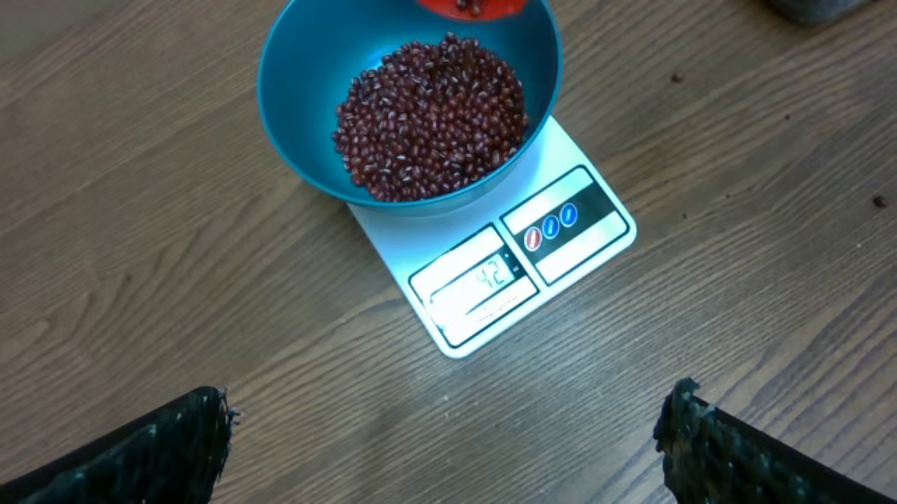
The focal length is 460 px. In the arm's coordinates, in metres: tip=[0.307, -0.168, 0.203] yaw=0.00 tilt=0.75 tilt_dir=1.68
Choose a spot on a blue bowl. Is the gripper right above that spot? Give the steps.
Blue bowl: at (331, 37)
Spot straight below the gripper: (480, 398)
Offset right in the image ≈ -0.090 m
Offset up in the image ≈ 0.223 m
Image right, in the arm's axes = (cos(yaw), sin(yaw)) = (cos(0.00), sin(0.00)) = (1.000, 0.000)
Image up, in the arm's axes = (-sin(yaw), cos(yaw)) = (0.000, 1.000)
Move = offset right × image right + offset up × image up = -0.090 × (1.000, 0.000) + 0.223 × (0.000, 1.000) = (-0.090, 0.223) m
New position = tip + move = (0.307, -0.168) + (-0.090, 0.223) = (0.217, 0.055) m
Distance to move = √((-0.090)² + 0.223²) = 0.240 m
Lined up (within 0.02 m)? 0.240 ≥ 0.02, so no
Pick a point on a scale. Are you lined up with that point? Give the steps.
Scale: at (481, 259)
Spot straight below the gripper: (480, 398)
Offset right in the image ≈ 0.003 m
Offset up in the image ≈ 0.087 m
Image right, in the arm's axes = (cos(yaw), sin(yaw)) = (cos(0.00), sin(0.00)) = (1.000, 0.000)
Image up, in the arm's axes = (-sin(yaw), cos(yaw)) = (0.000, 1.000)
Move = offset right × image right + offset up × image up = 0.003 × (1.000, 0.000) + 0.087 × (0.000, 1.000) = (0.003, 0.087) m
New position = tip + move = (0.307, -0.168) + (0.003, 0.087) = (0.310, -0.081) m
Distance to move = √(0.003² + 0.087²) = 0.087 m
Lined up (within 0.02 m)? 0.087 ≥ 0.02, so no
